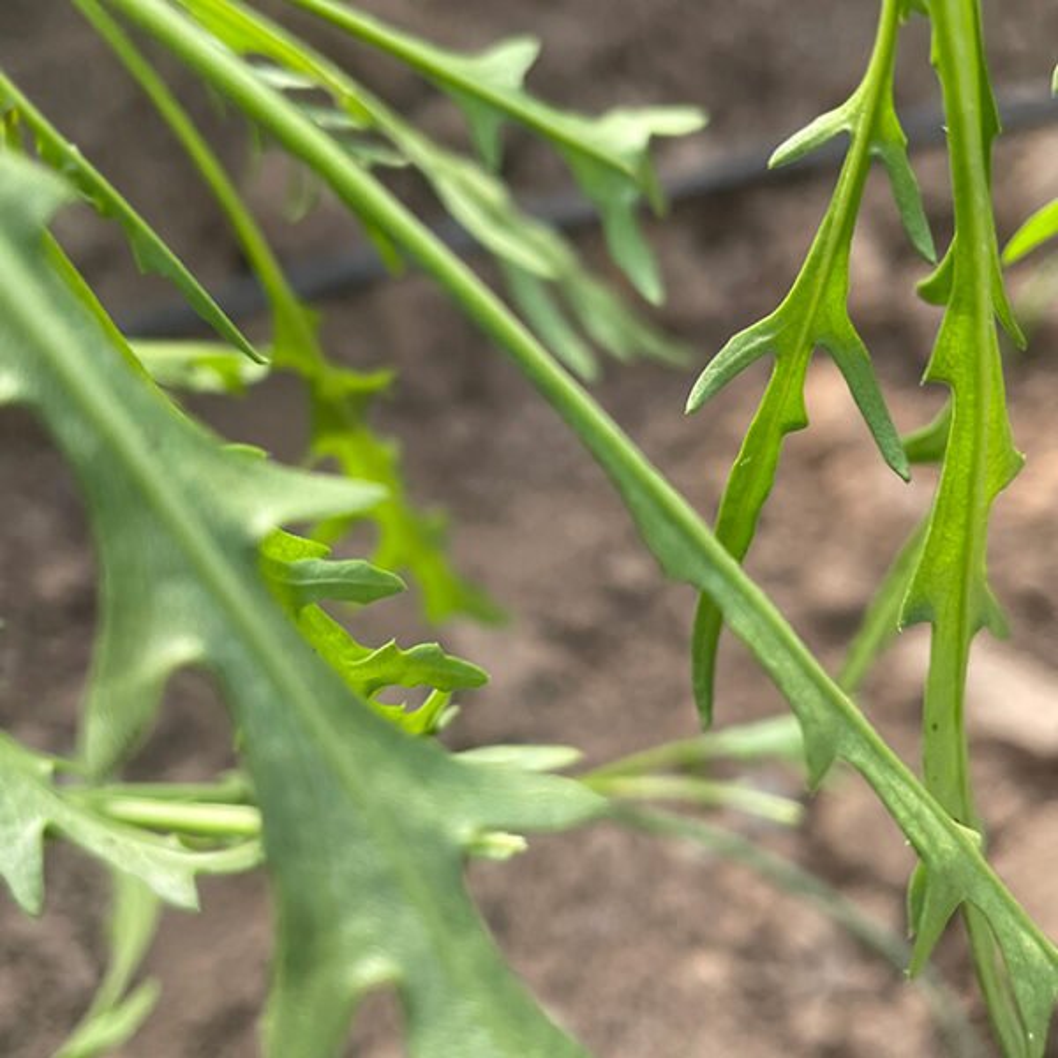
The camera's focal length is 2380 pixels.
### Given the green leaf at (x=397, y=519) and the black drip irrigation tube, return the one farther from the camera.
The black drip irrigation tube, I'd say.

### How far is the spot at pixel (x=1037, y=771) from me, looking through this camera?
Maybe 64 centimetres.

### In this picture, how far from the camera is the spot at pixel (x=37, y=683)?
It's roughly 70 centimetres from the lens.

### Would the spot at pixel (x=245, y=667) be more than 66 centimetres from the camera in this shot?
Nope.

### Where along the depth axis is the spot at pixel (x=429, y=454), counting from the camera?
Estimated at 79 centimetres.

